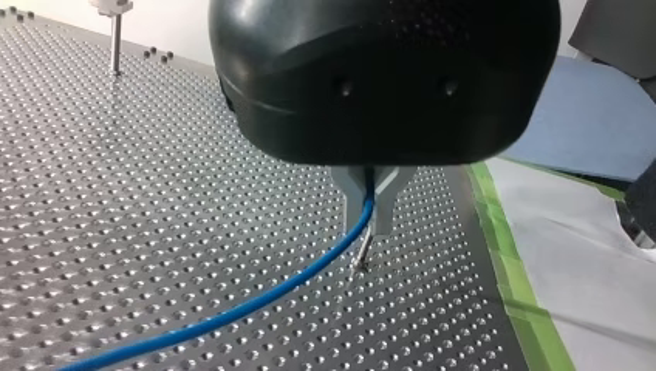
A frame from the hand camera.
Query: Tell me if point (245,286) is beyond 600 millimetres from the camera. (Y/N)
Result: N
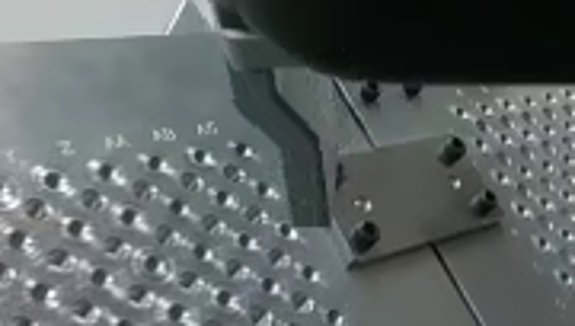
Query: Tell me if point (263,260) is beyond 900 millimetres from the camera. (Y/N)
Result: N
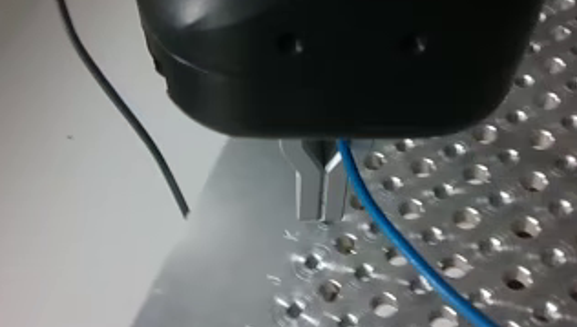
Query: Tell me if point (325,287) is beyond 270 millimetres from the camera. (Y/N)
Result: N
